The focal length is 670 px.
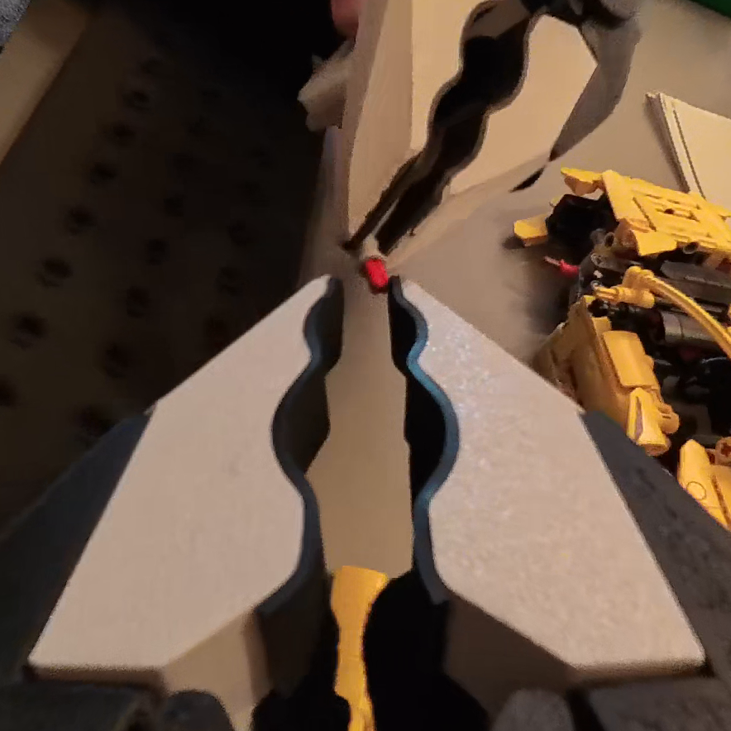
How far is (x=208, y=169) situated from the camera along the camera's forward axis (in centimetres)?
23.8

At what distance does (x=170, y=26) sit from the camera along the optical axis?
0.888 ft

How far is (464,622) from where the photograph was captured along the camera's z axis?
0.069 meters

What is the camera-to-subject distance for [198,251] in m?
0.217

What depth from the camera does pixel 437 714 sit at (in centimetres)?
17.9
